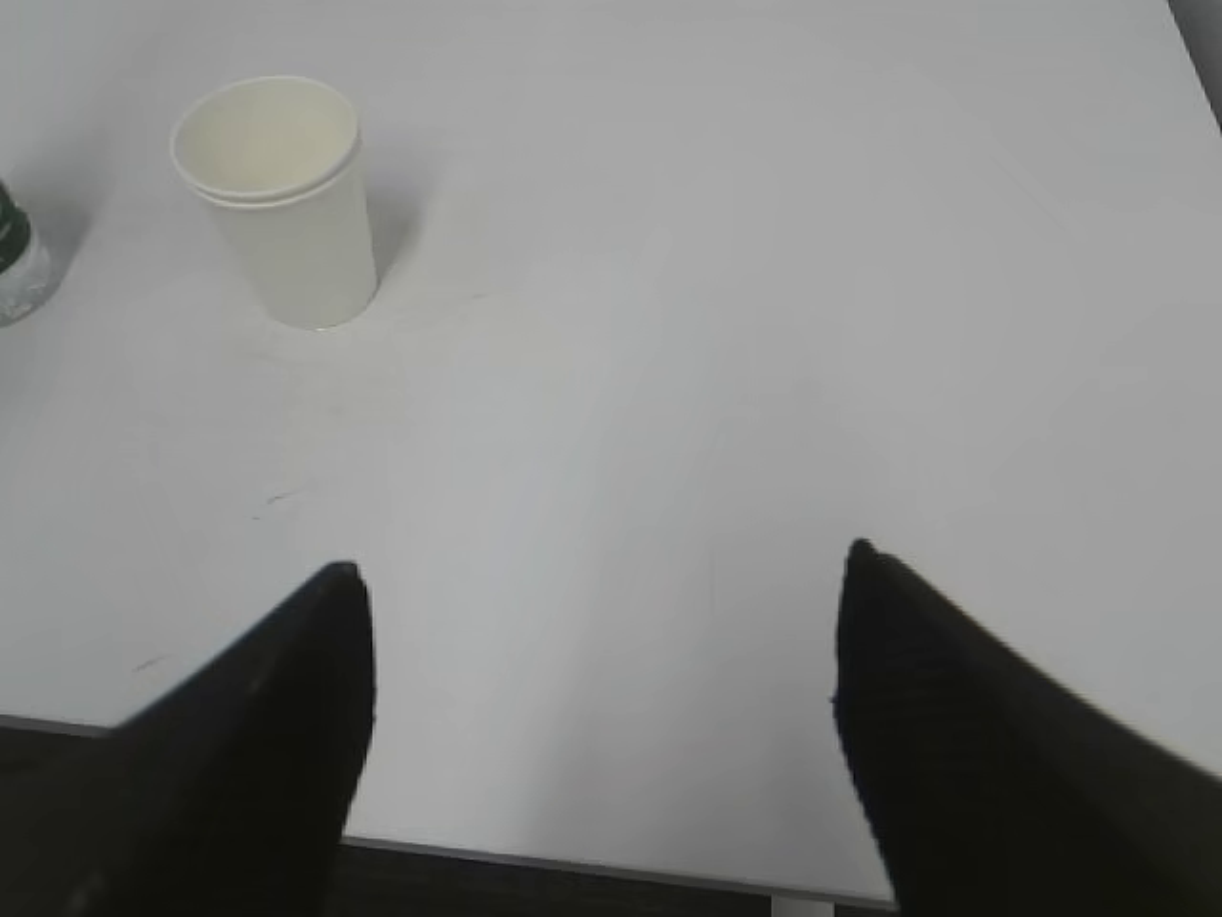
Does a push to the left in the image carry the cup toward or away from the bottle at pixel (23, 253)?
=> Toward
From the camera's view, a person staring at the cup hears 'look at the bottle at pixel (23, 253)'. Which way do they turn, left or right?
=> Left
